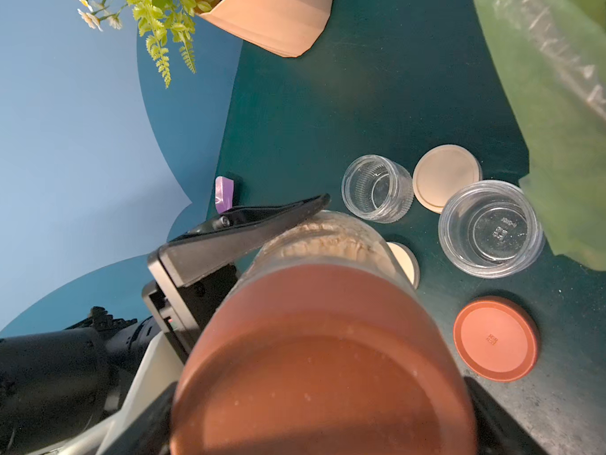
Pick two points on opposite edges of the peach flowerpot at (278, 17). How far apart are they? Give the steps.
True size ≈ 20.6 cm
Edges: (202, 17), (328, 17)
Size in pixels = 328 - 202 = 126 px
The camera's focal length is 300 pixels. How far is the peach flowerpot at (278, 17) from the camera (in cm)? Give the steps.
Depth = focal length × true size / size in pixels = 300 × 20.6 / 126 = 49.0 cm
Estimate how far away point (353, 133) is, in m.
0.479
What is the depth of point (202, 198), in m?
0.776
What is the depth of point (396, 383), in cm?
6.5
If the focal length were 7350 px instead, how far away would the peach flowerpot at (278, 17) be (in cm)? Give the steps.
Depth = focal length × true size / size in pixels = 7350 × 20.6 / 126 = 1201.7 cm
